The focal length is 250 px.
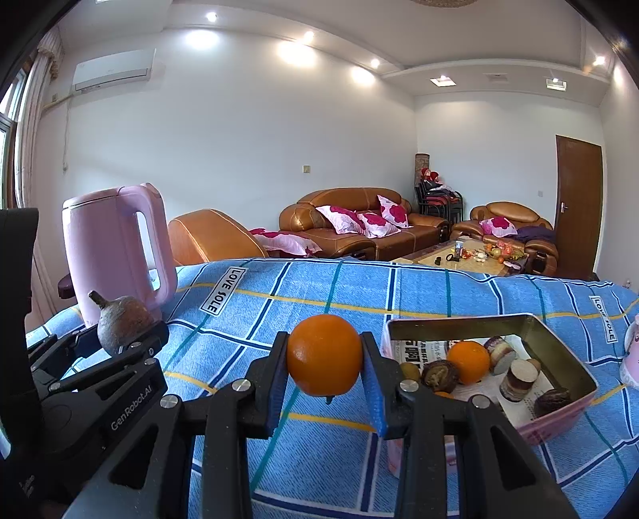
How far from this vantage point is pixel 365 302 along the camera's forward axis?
1.009ft

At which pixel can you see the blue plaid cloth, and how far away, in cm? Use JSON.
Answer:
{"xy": [399, 292], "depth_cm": 30.8}

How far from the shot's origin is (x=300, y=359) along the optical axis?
10.0 centimetres

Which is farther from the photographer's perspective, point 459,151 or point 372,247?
point 459,151

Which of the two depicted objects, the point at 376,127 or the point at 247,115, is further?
the point at 376,127

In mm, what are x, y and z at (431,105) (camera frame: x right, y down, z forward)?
(1996, -3117, 3378)

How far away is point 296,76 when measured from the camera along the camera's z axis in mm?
2126

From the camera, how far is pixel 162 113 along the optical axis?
1441 mm

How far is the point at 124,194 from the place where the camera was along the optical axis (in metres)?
0.217

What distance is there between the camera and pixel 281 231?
2485 mm

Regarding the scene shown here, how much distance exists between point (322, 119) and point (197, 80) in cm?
152.4

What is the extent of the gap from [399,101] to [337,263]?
4357 millimetres

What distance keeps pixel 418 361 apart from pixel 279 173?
2490 millimetres

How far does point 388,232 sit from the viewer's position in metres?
2.431

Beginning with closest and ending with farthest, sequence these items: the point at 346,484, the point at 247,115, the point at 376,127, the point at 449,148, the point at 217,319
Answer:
the point at 346,484 < the point at 217,319 < the point at 247,115 < the point at 376,127 < the point at 449,148

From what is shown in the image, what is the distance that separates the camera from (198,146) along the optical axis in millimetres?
1773

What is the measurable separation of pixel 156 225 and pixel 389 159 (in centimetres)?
382.1

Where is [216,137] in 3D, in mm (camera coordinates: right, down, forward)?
(-974, -1262, 1851)
